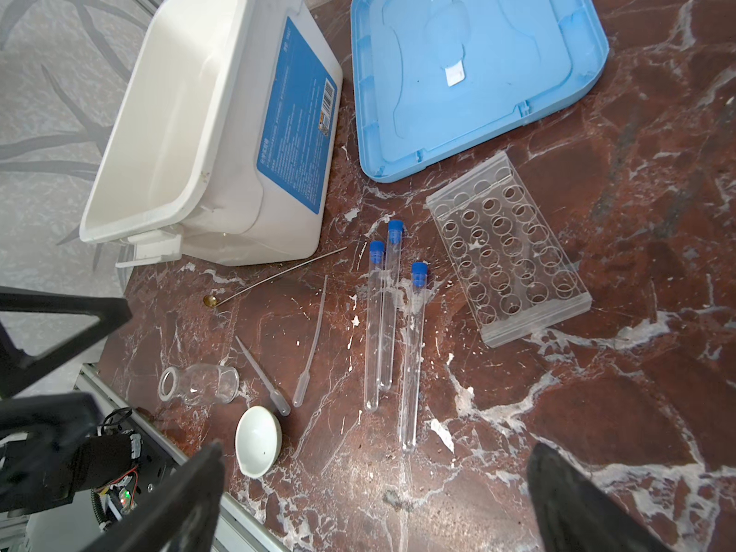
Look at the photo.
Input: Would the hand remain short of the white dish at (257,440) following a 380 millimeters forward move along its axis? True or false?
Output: False.
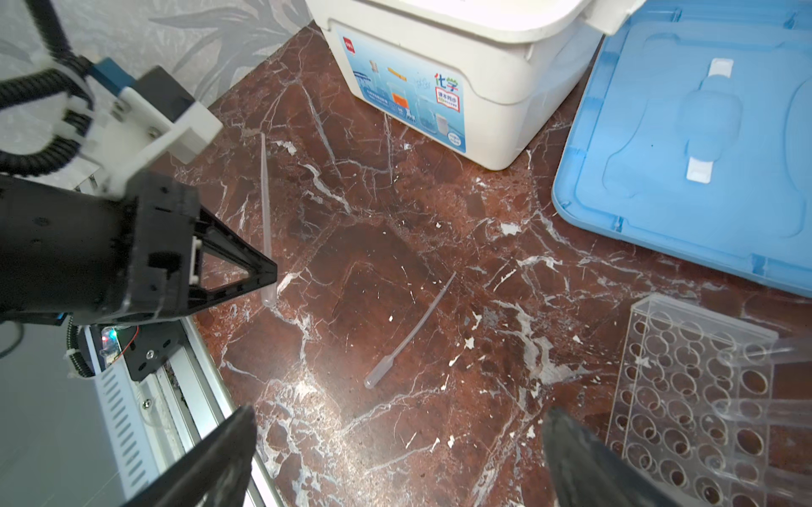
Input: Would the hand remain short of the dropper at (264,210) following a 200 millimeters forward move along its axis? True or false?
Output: True.
